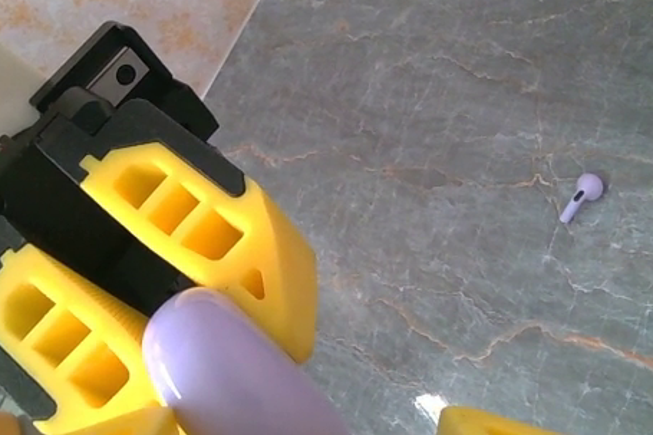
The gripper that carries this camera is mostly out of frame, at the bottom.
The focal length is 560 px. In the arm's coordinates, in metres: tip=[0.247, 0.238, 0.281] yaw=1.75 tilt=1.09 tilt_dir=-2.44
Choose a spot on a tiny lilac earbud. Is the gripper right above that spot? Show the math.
Tiny lilac earbud: at (587, 183)
Where the gripper would land: (310, 431)
Offset right in the image ≈ -0.014 m, ignoring height (the point only appears right of the landing spot because of the viewpoint)
Offset up in the image ≈ 0.150 m
Image right, in the arm's axes = (cos(yaw), sin(yaw)) = (cos(1.75), sin(1.75)) = (-0.178, 0.984)
Image up, in the arm's axes = (-sin(yaw), cos(yaw)) = (-0.984, -0.178)
Move = offset right × image right + offset up × image up = -0.014 × (-0.178, 0.984) + 0.150 × (-0.984, -0.178) = (-0.145, -0.040) m
Goal = tip + move = (0.247, 0.238) + (-0.145, -0.040) = (0.102, 0.198) m
Distance to move = √((-0.145)² + (-0.040)²) = 0.150 m
Lined up (within 0.02 m)? 0.150 ≥ 0.02, so no
